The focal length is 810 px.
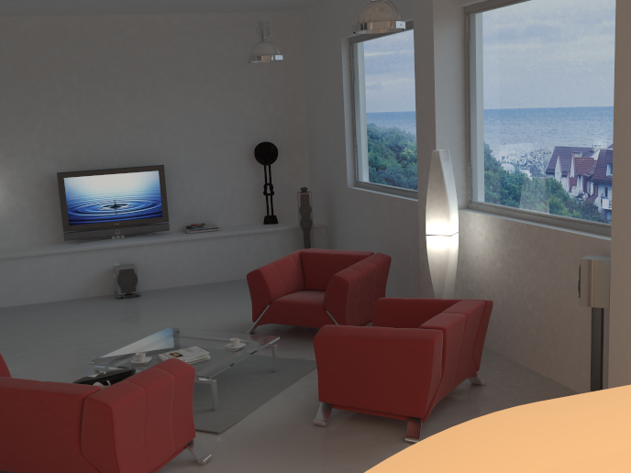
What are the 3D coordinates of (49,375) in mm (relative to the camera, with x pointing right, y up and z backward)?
(-2356, -1232, -7125)

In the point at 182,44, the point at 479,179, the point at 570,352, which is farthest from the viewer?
the point at 182,44

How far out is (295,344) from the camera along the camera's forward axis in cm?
771

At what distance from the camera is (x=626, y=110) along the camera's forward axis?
503 cm

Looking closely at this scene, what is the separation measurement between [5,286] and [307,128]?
4546 mm

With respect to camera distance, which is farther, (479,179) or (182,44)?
(182,44)

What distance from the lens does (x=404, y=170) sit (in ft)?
29.2

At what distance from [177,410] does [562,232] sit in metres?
3.11

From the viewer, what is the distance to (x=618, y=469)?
3.30 feet

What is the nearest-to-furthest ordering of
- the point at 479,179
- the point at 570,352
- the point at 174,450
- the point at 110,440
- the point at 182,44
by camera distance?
the point at 110,440 < the point at 174,450 < the point at 570,352 < the point at 479,179 < the point at 182,44

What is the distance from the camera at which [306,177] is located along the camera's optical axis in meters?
11.6

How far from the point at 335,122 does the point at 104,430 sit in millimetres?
6687

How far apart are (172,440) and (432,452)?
409cm

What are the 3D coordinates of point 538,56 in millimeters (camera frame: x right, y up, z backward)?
(1727, 1392, -6396)

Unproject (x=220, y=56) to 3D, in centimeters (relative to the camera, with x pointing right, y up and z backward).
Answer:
(-127, 241, -1099)

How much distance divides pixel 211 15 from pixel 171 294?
12.3 ft

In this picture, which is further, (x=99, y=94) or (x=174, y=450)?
(x=99, y=94)

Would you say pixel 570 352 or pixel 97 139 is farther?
pixel 97 139

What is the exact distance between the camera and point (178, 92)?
10.9m

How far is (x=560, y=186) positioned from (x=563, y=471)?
552 centimetres

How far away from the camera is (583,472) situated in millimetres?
1009

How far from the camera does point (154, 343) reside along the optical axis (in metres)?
6.92

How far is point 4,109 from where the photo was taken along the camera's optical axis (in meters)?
10.2
